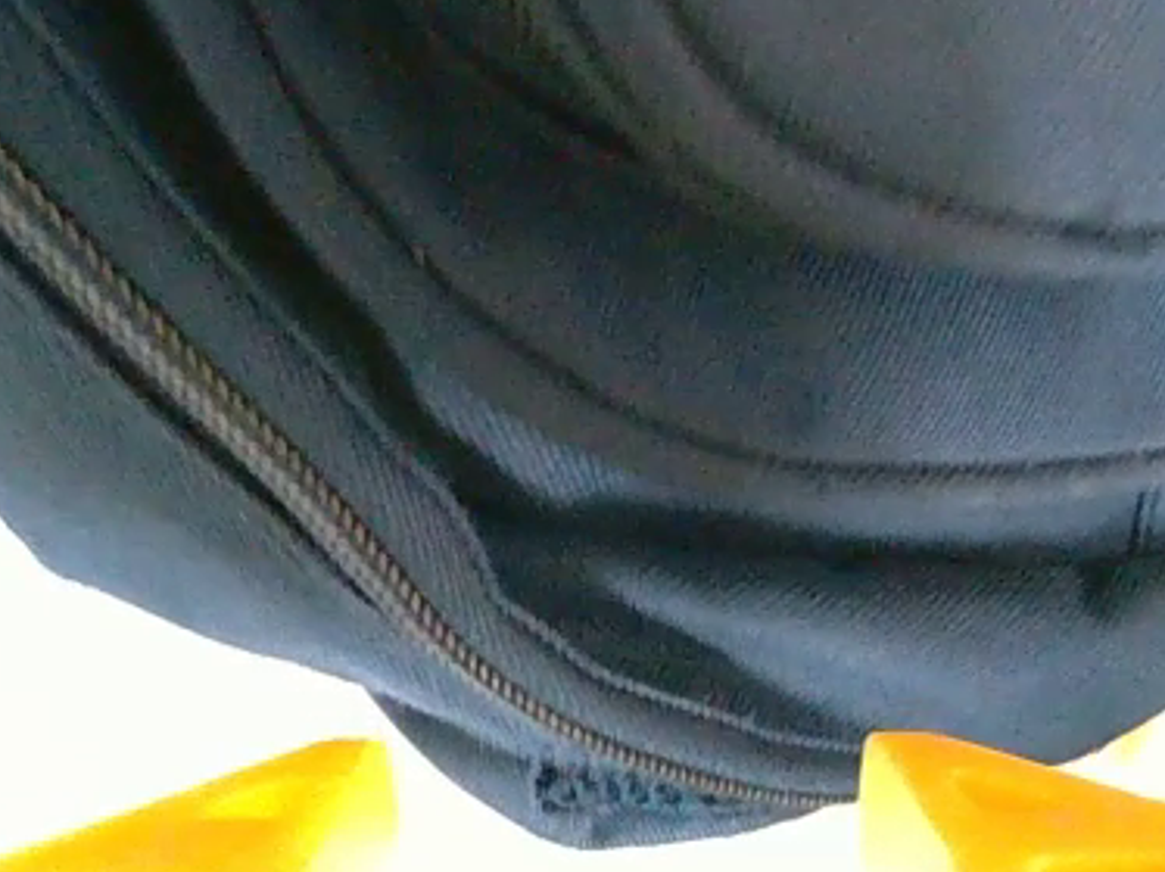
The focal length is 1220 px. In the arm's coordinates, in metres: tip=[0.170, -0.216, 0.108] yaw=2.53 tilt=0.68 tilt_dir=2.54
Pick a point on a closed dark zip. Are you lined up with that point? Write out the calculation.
Closed dark zip: at (135, 347)
Where the gripper would land if lowered straight down: (477, 647)
Error right in the picture ≈ -0.022 m
Error up in the picture ≈ 0.033 m
Picture right, in the arm's axes = (cos(yaw), sin(yaw)) = (cos(2.53), sin(2.53)) = (-0.819, 0.574)
Picture up, in the arm's axes = (-sin(yaw), cos(yaw)) = (-0.574, -0.819)
Move = error right × picture right + error up × picture up = -0.022 × (-0.819, 0.574) + 0.033 × (-0.574, -0.819) = (-0.001, -0.040) m
Target = tip + move = (0.170, -0.216) + (-0.001, -0.040) = (0.169, -0.256) m
Distance to move = √((-0.001)² + (-0.040)²) = 0.040 m
Lined up (within 0.02 m)? 0.040 ≥ 0.02, so no
